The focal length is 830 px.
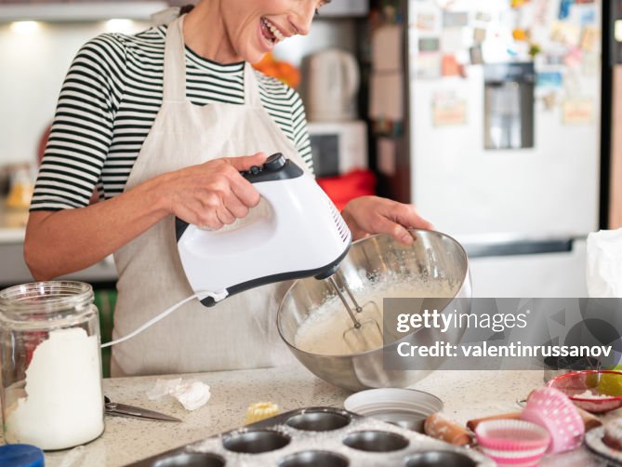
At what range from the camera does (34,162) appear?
3084mm

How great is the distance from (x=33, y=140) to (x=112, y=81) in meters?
1.86

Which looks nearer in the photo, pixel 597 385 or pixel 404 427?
pixel 404 427

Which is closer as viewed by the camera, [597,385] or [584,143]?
[597,385]

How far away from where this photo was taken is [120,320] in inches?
57.5

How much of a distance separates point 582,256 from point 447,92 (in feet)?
2.39

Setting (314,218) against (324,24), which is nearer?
(314,218)

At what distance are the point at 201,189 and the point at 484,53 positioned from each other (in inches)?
71.8

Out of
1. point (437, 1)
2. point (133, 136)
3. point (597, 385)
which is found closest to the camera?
point (597, 385)

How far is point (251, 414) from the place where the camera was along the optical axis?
102 centimetres

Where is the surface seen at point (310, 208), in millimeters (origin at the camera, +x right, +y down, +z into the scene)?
(-1, -31, 1057)

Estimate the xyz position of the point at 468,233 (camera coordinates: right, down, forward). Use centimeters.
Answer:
(52, 0, 276)

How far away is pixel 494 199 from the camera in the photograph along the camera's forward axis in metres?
2.76

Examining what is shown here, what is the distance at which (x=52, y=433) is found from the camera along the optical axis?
98 cm

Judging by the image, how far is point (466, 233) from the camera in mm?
2756

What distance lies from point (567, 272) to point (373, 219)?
168cm

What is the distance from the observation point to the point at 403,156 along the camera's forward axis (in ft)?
9.05

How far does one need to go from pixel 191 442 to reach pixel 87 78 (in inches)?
25.1

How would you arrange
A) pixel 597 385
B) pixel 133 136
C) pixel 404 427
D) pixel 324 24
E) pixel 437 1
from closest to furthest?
pixel 404 427
pixel 597 385
pixel 133 136
pixel 437 1
pixel 324 24

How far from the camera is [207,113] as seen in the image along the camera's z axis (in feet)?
4.80

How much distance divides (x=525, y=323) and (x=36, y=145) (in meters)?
2.21

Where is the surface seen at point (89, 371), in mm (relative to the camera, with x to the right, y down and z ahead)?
(-266, 166, 989)

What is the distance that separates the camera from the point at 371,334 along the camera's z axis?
1.26m
